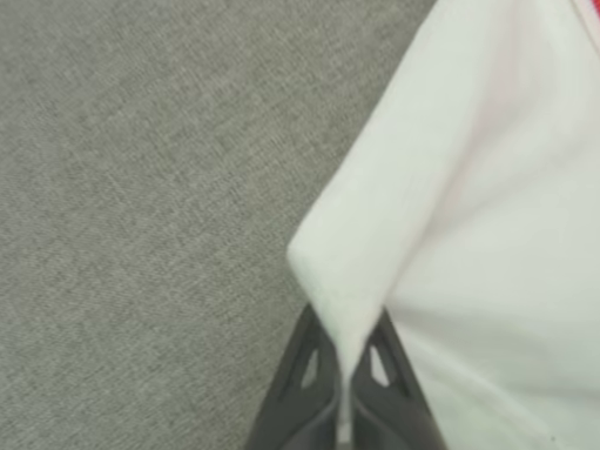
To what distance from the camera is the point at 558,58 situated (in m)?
0.152

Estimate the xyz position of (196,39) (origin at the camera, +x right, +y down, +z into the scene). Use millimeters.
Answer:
(-32, -57, 182)

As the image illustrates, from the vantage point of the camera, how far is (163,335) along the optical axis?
16.3 cm

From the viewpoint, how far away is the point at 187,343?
0.162 metres

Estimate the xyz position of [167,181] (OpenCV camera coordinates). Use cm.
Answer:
(-3.9, -1.3, 17.3)

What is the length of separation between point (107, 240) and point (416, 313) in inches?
3.74

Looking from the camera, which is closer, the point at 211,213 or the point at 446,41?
the point at 446,41

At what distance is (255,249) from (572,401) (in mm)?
91

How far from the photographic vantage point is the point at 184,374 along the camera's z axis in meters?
0.160

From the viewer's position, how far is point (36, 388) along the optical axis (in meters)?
0.168

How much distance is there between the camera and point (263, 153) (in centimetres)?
16.9

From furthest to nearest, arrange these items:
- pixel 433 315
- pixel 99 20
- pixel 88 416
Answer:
pixel 99 20 > pixel 88 416 > pixel 433 315

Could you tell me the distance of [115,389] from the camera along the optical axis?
0.535 feet

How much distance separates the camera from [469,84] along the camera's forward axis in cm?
13.9

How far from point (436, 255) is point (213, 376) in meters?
0.070

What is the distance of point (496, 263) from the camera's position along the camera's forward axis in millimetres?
136

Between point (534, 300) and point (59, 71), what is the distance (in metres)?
0.159

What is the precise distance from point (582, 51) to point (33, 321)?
17.3cm

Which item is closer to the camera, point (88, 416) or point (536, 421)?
point (536, 421)

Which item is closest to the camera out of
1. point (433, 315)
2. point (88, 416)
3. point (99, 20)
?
point (433, 315)

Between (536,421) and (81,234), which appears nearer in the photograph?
(536,421)

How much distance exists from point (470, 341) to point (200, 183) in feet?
0.290

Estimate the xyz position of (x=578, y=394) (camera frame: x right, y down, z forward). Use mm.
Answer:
(67, 41, 133)
